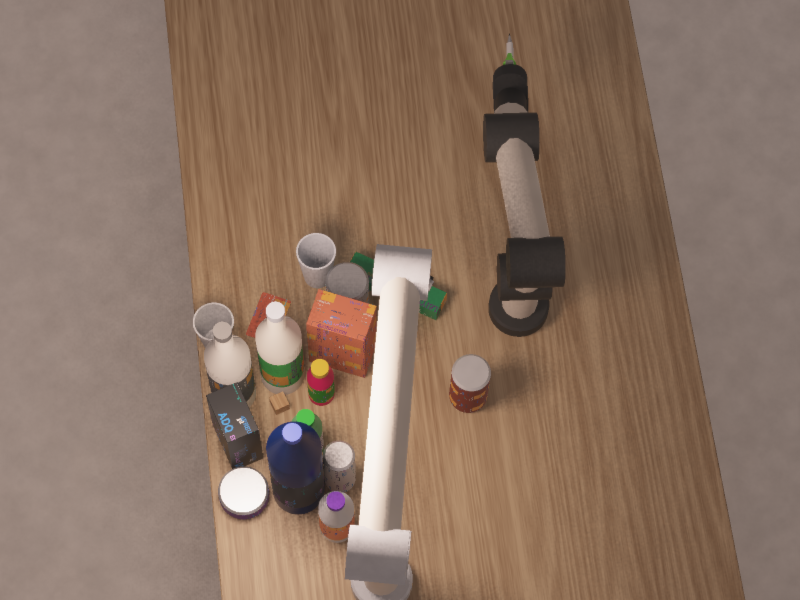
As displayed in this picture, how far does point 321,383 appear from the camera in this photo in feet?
10.984

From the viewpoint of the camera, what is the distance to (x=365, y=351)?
3351 mm

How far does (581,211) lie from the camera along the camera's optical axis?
3587 millimetres

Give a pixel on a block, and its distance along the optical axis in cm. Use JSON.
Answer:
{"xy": [279, 403], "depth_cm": 341.5}

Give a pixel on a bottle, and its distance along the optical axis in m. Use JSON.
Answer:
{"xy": [296, 467], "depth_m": 3.144}

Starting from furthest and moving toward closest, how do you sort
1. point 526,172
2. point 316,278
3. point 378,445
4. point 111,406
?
point 111,406, point 316,278, point 526,172, point 378,445

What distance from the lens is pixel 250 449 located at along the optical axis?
3331 millimetres

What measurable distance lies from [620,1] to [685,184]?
0.820 m

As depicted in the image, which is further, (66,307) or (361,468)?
(66,307)

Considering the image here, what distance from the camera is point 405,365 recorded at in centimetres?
294.0

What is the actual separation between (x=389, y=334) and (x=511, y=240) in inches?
12.10

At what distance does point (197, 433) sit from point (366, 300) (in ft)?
3.024

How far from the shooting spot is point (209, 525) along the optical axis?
164.10 inches

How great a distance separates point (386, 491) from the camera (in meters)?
2.839

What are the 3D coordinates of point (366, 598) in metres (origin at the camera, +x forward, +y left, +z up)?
(3.282, 0.055, -0.490)

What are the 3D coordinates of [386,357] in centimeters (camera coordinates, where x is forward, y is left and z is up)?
(294.3, 2.0, -8.5)

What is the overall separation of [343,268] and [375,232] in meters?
0.169

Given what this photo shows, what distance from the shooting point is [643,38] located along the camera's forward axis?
461.6 centimetres

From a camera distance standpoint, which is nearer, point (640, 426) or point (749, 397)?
point (640, 426)
